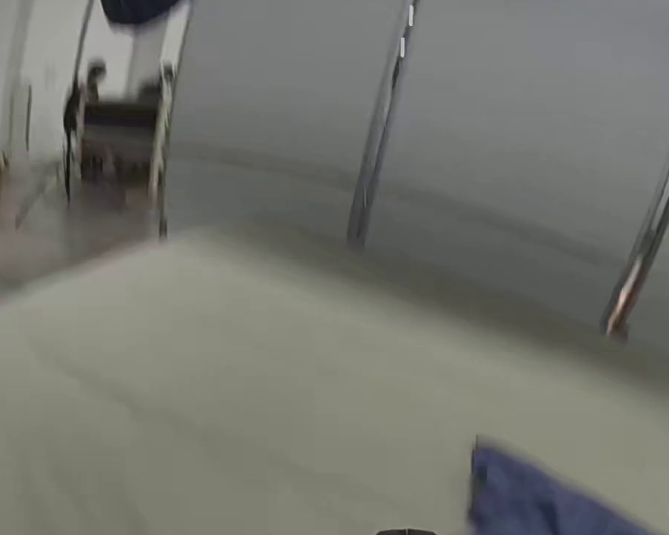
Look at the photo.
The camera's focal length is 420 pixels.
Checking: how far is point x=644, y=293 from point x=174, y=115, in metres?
2.028
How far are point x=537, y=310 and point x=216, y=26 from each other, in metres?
1.658
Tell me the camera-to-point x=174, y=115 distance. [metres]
1.778
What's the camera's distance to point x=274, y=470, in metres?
0.395
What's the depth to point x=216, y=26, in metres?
1.606
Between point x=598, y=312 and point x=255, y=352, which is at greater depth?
point x=598, y=312
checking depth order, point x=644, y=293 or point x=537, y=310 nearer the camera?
point x=537, y=310
